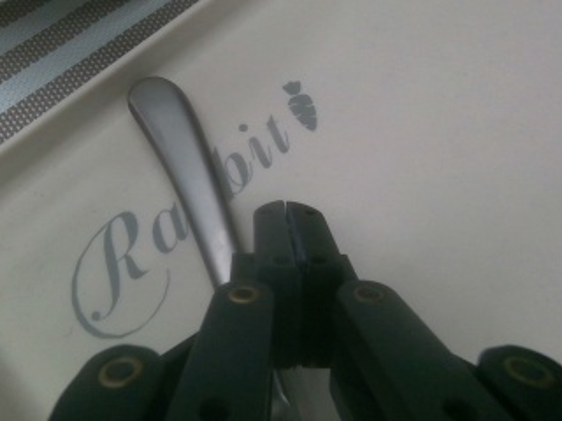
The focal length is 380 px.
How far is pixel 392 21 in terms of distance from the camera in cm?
14.4

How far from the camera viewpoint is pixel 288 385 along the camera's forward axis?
88 millimetres

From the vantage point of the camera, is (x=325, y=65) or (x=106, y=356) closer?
(x=106, y=356)

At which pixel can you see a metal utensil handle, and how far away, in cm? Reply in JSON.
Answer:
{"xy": [183, 158], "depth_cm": 11.7}

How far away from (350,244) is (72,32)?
128 mm

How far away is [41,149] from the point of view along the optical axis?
0.115 meters

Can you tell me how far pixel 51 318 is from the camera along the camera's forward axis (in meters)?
0.104

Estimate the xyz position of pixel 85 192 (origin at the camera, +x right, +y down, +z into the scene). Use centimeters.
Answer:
(-6.3, -0.6, 11.6)

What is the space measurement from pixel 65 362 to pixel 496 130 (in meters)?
0.152

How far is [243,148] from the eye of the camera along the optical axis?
0.409 ft

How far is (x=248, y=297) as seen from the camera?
6.9 cm

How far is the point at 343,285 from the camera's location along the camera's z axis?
76mm

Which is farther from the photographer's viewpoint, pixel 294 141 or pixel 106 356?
pixel 294 141

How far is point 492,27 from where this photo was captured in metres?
0.146

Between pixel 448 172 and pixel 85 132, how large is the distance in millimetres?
119

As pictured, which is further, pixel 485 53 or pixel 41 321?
pixel 485 53

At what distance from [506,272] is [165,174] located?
0.108 meters

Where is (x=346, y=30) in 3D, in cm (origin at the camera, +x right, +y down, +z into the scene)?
(2.4, -6.6, 14.2)
